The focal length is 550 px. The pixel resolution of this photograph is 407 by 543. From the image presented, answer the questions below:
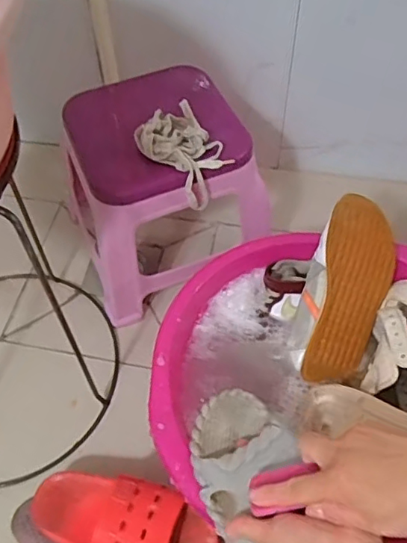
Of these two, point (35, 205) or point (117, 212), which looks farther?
point (35, 205)

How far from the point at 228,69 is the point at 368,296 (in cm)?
45.0

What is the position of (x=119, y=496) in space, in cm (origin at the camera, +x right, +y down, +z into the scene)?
(-9.2, 24.7, 61.0)

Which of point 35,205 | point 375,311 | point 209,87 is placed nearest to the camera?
point 375,311

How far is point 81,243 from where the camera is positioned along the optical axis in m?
0.99

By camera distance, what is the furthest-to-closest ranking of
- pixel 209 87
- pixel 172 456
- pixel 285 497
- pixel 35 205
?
pixel 35 205
pixel 209 87
pixel 172 456
pixel 285 497

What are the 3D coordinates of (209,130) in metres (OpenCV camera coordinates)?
(0.008, -0.191, 0.735)

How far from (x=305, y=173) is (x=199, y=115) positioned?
0.39 meters

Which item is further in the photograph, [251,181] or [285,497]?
[251,181]

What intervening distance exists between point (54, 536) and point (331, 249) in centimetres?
47.6

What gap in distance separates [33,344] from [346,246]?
19.84 inches

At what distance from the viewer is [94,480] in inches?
26.93

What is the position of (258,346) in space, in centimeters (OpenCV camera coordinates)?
(7.0, 9.6, 71.5)

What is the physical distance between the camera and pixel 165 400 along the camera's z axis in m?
0.62

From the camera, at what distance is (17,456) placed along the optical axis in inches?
30.20

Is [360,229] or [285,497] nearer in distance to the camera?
[285,497]

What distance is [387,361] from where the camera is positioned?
0.62 metres

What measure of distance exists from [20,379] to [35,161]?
43.3 cm

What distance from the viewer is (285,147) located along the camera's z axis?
1025mm

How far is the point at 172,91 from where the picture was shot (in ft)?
2.57

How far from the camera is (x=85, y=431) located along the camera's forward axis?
2.575 feet

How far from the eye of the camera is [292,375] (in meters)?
0.69

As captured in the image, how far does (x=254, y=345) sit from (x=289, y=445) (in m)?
0.19
